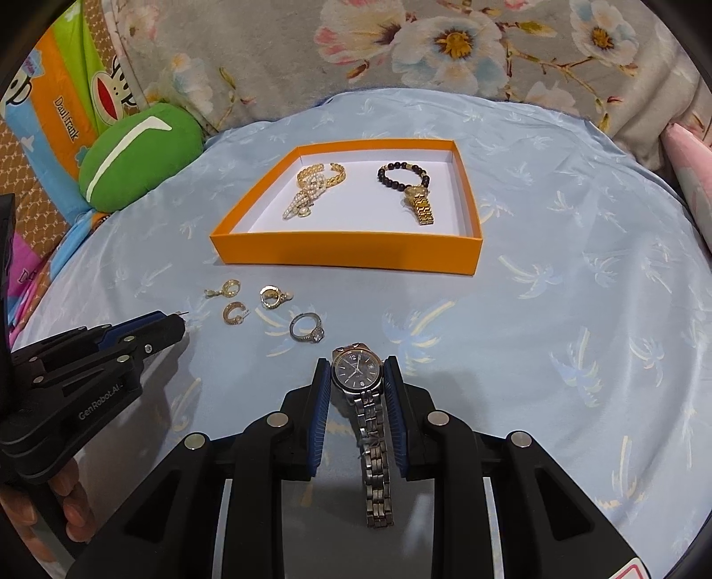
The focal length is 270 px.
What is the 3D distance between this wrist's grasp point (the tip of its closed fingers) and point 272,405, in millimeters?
52

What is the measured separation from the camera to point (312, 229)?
0.786ft

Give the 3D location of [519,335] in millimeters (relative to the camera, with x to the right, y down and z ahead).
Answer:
(96, 21, 144)

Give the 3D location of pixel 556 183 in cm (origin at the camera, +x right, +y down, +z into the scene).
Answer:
(23.6, -13.8, 24.3)

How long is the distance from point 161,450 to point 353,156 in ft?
1.192

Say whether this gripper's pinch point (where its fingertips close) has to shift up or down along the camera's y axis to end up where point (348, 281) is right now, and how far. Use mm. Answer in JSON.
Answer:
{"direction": "up", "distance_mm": 49}

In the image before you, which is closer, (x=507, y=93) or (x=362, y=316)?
(x=362, y=316)

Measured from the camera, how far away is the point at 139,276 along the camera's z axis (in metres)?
0.239

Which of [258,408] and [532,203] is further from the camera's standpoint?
[532,203]

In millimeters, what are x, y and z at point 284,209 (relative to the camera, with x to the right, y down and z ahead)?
(-77, -94, 270)

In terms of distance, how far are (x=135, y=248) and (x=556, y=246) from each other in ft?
1.612

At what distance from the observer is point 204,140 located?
546mm

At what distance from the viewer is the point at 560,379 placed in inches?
4.74

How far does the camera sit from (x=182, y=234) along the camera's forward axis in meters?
0.280

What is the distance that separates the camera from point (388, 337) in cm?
15.6

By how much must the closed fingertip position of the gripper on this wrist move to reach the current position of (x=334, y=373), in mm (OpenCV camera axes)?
(-11, -3, -7)

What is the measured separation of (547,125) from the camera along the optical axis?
317 millimetres

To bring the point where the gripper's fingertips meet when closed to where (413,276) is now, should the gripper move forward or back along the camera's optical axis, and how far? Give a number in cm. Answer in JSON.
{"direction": "forward", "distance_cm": 5.6}

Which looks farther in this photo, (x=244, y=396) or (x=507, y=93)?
(x=507, y=93)

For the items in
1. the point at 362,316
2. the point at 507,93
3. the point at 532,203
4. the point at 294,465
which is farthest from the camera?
the point at 507,93

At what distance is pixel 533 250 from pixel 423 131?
28.1cm

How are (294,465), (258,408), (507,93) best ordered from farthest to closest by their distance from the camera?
(507,93) → (258,408) → (294,465)

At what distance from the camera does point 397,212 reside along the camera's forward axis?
0.239 metres

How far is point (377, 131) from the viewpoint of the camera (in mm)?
383

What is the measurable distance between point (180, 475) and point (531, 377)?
0.530 feet

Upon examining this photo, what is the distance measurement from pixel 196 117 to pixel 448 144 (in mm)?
630

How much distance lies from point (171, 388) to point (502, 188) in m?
0.352
